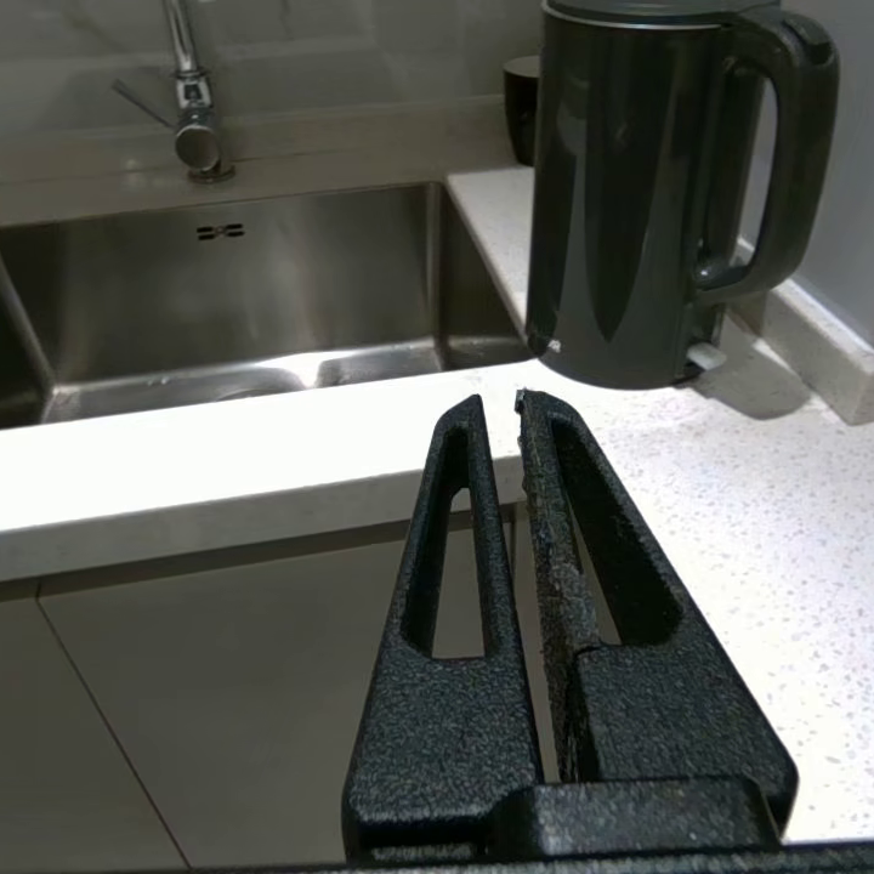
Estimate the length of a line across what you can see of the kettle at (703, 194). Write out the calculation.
Real size ≈ 16.5 cm
Edge pixels: (533, 185), (820, 201)
Size in the image = √((820 − 533)² + (201 − 185)²) = 287 px
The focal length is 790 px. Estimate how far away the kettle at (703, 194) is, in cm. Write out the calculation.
Depth = focal length × real size / size in the image = 790 × 16.5 / 287 = 45.4 cm
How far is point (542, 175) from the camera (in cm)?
47.6
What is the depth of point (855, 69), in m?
0.450
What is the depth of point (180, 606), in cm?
51.6
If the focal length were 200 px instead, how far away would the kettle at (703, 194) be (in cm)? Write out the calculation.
Depth = focal length × real size / size in the image = 200 × 16.5 / 287 = 11.5 cm
